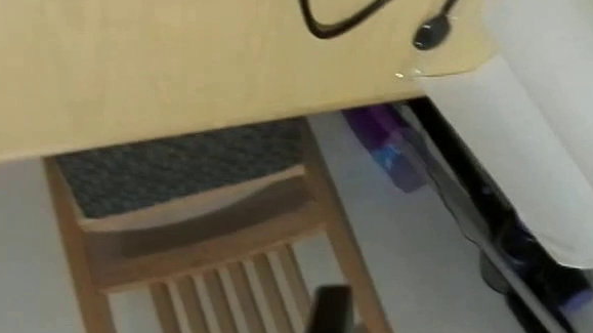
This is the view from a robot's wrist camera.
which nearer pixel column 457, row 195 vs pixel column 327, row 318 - pixel column 327, row 318
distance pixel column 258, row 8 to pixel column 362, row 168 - 98 cm
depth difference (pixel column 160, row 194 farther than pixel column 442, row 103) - 52 cm
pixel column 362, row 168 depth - 165 cm
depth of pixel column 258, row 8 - 69 cm
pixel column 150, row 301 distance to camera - 137 cm
